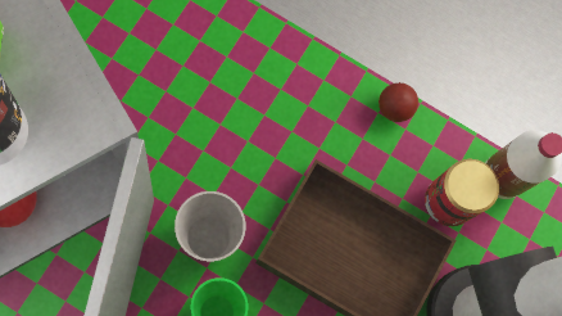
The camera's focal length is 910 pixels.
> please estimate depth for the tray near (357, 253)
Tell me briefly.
Looks like 1.28 m.
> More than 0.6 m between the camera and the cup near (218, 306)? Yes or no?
Yes
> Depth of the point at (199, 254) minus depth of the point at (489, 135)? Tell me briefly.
I'd say -0.85 m.
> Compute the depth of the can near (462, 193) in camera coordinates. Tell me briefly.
Roughly 1.21 m from the viewpoint.
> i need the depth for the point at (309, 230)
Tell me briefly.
I'd say 1.28 m.
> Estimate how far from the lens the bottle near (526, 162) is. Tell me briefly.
Close to 1.19 m.
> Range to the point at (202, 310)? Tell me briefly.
Roughly 1.24 m from the viewpoint.
